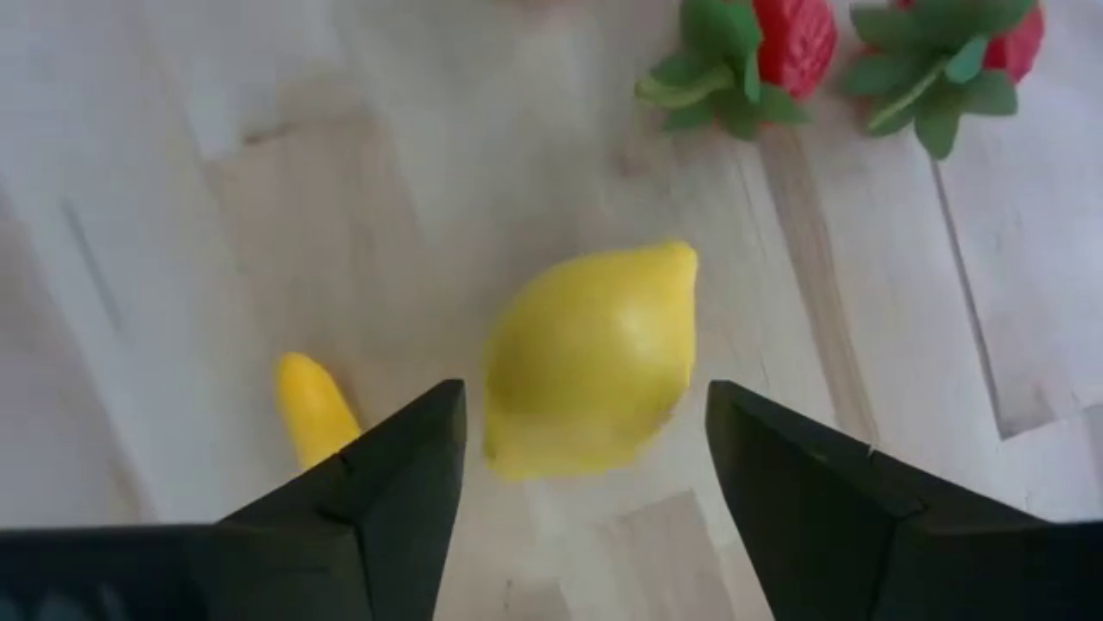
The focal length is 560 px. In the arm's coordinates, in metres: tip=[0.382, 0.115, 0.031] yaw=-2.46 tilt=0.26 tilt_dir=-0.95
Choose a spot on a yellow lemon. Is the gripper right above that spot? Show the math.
Yellow lemon: pixel (593, 361)
Where the gripper would land: (604, 405)
Gap right in the picture ≈ -0.002 m
Gap up in the picture ≈ 0.009 m
Picture right, in the arm's axes = (cos(yaw), sin(yaw)) = (cos(-2.46), sin(-2.46)) = (-0.777, -0.630)
Picture up, in the arm's axes = (-sin(yaw), cos(yaw)) = (0.630, -0.777)
Move = gap right · picture right + gap up · picture up = -0.002 · (-0.777, -0.630) + 0.009 · (0.630, -0.777) = (0.007, -0.006) m
Goal = tip + move = (0.382, 0.115) + (0.007, -0.006) = (0.389, 0.109) m
Distance to move = √(0.007² + (-0.006)²) = 0.009 m
Lined up (within 0.02 m)? 0.009 < 0.02, so yes
